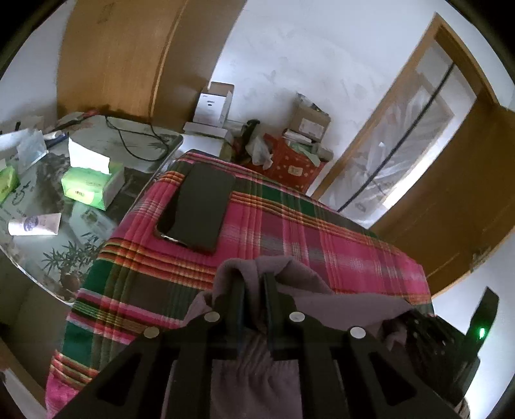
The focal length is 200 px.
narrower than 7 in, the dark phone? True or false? True
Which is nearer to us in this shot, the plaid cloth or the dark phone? dark phone
